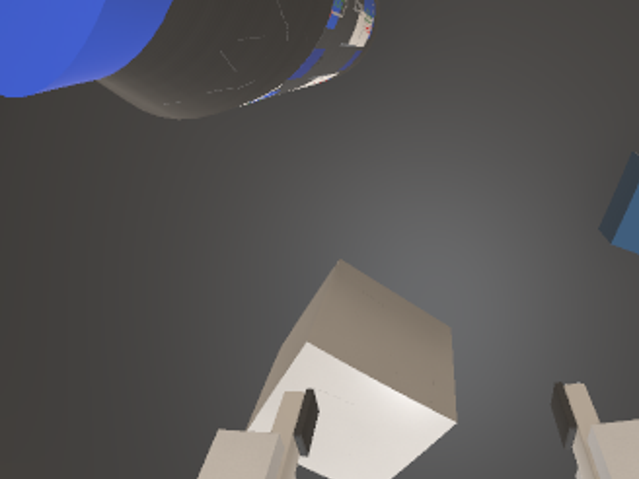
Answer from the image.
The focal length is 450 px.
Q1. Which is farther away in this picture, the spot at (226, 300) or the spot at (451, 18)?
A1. The spot at (226, 300)

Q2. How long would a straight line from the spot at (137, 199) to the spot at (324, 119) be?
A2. ~3.9in

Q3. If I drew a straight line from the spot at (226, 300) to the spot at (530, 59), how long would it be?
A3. ~6.8in

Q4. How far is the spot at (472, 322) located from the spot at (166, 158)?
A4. ~6.2in

